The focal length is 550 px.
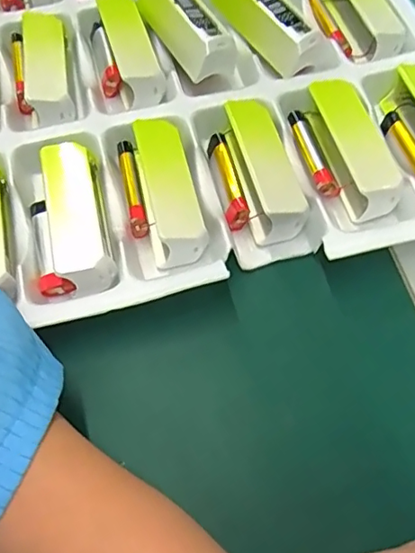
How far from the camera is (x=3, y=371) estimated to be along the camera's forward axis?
0.190 meters

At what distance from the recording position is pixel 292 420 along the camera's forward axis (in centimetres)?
24.8

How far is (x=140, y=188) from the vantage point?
11.02 inches

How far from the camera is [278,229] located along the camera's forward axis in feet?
0.919

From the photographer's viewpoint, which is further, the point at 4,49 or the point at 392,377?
the point at 4,49

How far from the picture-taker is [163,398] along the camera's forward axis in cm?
25.1

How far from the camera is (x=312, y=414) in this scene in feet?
0.815

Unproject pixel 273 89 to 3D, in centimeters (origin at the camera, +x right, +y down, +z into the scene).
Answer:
(3.7, -10.6, 31.3)

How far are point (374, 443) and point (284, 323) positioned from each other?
0.067 metres

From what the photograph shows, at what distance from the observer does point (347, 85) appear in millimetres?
306

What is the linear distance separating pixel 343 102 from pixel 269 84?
0.140ft

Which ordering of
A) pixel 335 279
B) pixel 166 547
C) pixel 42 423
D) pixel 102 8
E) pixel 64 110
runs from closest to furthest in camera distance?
pixel 166 547
pixel 42 423
pixel 335 279
pixel 64 110
pixel 102 8

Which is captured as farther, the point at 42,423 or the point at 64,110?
the point at 64,110

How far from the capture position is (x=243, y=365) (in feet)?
0.845

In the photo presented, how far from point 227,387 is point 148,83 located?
181 millimetres

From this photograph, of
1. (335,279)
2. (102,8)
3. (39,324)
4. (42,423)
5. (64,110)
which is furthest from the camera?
(102,8)

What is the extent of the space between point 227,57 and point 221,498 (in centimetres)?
23.9

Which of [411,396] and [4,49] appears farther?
[4,49]

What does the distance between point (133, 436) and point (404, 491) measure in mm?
119

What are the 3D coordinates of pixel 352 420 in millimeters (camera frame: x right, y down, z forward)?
(65, 65, 245)

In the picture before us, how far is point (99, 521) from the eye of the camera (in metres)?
0.169

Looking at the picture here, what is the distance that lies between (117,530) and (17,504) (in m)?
0.032

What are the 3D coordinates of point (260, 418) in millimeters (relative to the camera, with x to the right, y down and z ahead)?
(24, 65, 249)
